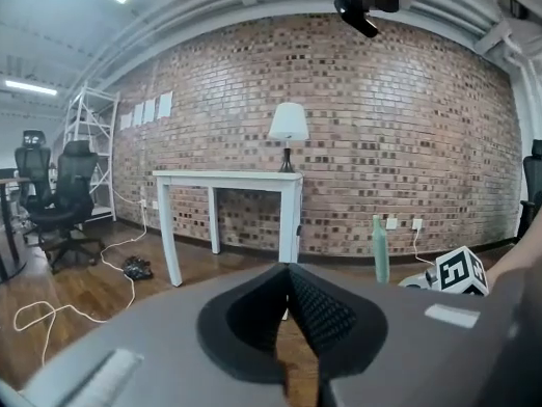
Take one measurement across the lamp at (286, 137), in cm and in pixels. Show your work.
True size ≈ 19.5 cm
Edges: (271, 137), (307, 137)
Apparent size = 307 - 271 = 36 px
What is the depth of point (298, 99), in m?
1.17
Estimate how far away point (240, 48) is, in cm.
121.2
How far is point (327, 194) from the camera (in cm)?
120.0
